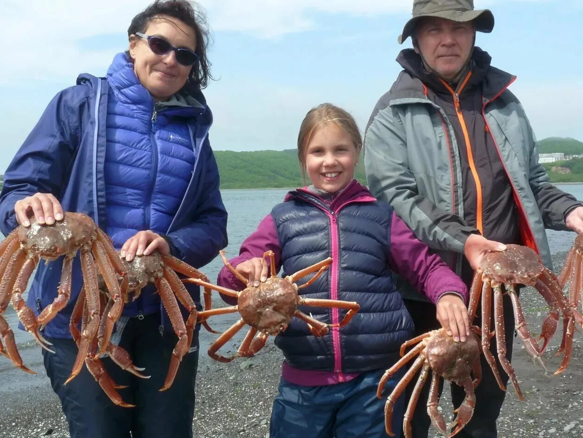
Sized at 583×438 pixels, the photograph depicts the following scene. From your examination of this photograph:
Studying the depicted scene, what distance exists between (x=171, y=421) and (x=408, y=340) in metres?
1.40

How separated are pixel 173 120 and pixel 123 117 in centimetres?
30

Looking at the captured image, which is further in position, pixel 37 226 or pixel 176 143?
pixel 176 143

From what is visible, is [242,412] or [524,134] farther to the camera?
[242,412]

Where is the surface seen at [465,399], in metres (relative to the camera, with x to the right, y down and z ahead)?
(1.00, 1.03, 2.96)

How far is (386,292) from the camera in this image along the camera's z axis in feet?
9.54

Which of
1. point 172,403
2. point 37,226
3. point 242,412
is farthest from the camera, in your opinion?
point 242,412

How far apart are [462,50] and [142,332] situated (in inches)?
97.0

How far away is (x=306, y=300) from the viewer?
2.65 metres

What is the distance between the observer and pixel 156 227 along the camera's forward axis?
2.91 metres

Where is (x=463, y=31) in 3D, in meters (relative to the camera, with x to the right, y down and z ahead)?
(1.01, -1.10, 3.05)

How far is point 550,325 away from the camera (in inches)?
110

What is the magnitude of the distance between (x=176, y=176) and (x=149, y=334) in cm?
89

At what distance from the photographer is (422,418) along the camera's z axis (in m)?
3.25

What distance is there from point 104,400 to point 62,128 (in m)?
1.44

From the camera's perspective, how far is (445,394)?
5.32 metres

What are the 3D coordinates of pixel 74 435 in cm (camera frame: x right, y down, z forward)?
(-115, 115, 282)

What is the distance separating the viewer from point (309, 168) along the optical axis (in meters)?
3.10

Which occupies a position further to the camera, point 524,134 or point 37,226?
point 524,134

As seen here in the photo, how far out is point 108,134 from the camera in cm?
285

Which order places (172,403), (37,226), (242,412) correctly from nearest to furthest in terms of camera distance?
1. (37,226)
2. (172,403)
3. (242,412)

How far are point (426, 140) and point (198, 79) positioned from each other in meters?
1.50

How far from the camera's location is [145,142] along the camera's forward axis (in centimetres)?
292
